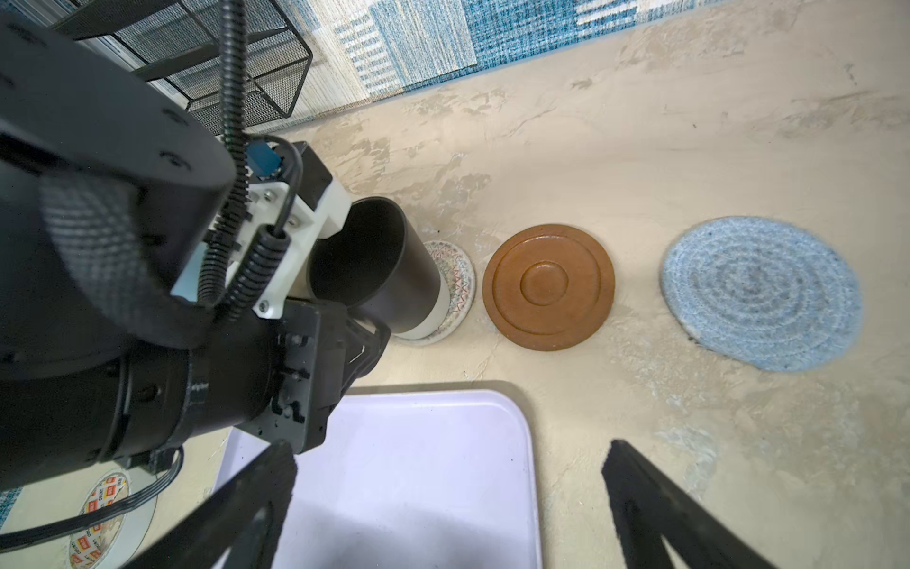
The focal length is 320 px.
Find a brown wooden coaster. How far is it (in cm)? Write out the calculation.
Position in the image: (548, 277)
Opposite edges: (483, 287), (614, 287)
Size in pixels = 614 - 483 = 131 px
Actual size ≈ 10.9 cm
Depth = focal length × actual size / size in pixels = 320 × 10.9 / 131 = 26.6 cm
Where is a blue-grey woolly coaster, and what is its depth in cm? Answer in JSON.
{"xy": [759, 287], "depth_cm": 22.6}
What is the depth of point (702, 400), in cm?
21.4
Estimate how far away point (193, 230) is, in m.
0.086
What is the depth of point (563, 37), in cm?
43.9
